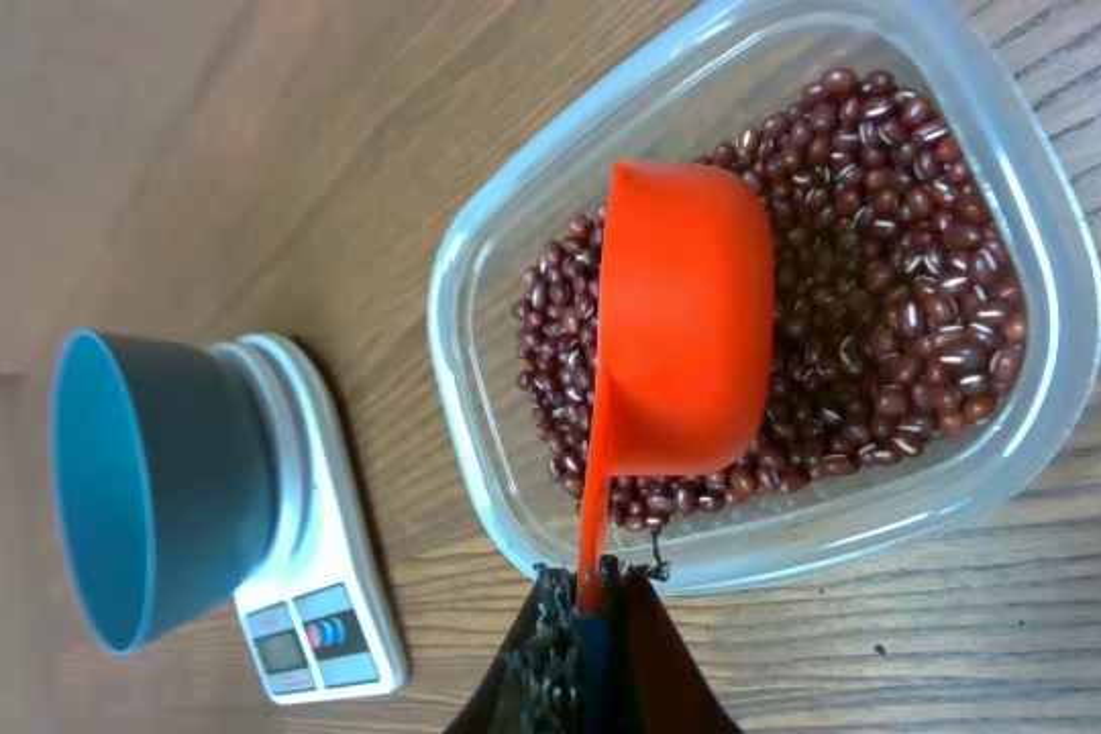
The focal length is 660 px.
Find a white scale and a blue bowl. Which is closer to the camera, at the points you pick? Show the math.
White scale: pixel (317, 620), depth ≈ 37.1 cm
Blue bowl: pixel (166, 492), depth ≈ 29.1 cm
Depths: 29.1 < 37.1
Answer: blue bowl
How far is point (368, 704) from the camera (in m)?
0.38
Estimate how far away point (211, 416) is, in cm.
32.0
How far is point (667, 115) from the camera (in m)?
0.16
